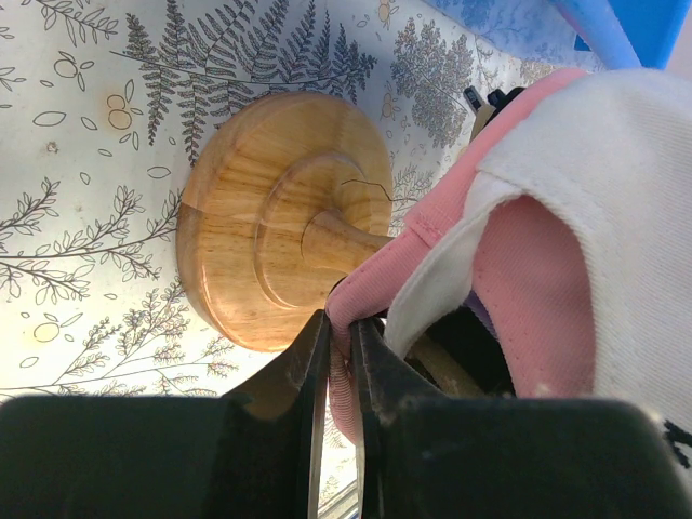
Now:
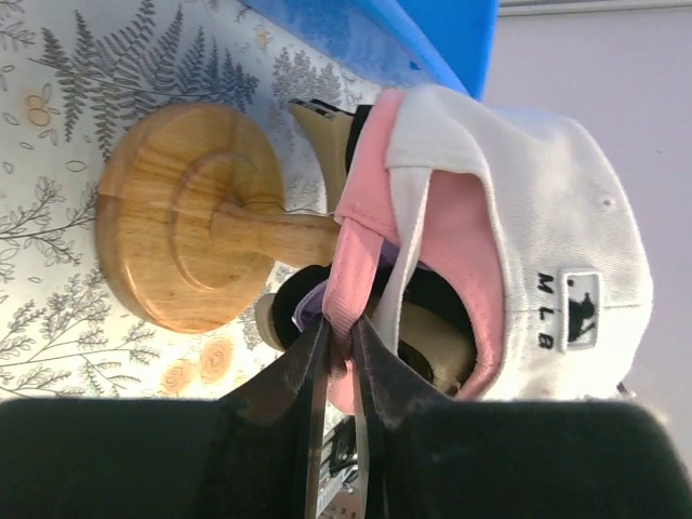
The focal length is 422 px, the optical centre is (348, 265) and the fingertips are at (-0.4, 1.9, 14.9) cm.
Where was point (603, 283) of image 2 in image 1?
out of view
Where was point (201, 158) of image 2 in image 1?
[298, 162]
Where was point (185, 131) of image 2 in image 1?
[281, 131]
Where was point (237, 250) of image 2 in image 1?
[330, 268]
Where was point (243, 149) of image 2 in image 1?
[348, 149]
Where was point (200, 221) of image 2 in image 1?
[291, 234]
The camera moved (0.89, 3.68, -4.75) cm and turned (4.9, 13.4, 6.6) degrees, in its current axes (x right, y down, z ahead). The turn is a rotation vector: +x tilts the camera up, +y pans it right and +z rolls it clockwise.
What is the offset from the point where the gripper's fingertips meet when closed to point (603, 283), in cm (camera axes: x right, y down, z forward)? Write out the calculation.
Match in image 1: out of view, so can't triangulate
Depth ≈ 15.3 cm
Right of the camera ≈ 9.4 cm
Down from the camera ≈ 0.7 cm
From the fingertips = (right, down, depth) − fingertips = (9.4, 0.7, 15.3) − (-0.4, 1.9, 14.9) = (9.8, -1.2, 0.4) cm
Would closing now pinch that exact spot? no
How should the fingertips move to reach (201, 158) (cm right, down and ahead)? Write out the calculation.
Match in image 1: (298, 162)
Lens distortion: small
Corrected for the turn = (298, 162) rotated by (-4.9, -13.4, -6.6) degrees = (185, 207)
Disparity in y = 207 − 158 = 49 px
Pixels from centre = 207 − 265 = -58 px
Depth = (focal length × move down − pixels from centre × move ahead) ÷ disparity = (422 × 3.68 − (-58) × (-4.75)) ÷ 49 = (1552.96 − 275.5) ÷ 49 = 1277.46 ÷ 49 = 26.1 cm
Right of the camera = (x − centre x) × depth ÷ focal length = (201 − 348) × 26.1 ÷ 422 = -9.1 cm
Down from the camera = (y − centre y) × depth ÷ focal length = (158 − 265) × 26.1 ÷ 422 = -6.6 cm
From the fingertips = (right, down, depth) − fingertips = (-9.1, -6.6, 26.1) − (-0.4, 1.9, 14.9) = (-8.7, -8.5, 11.2) cm
Would closing now pinch that exact spot? no
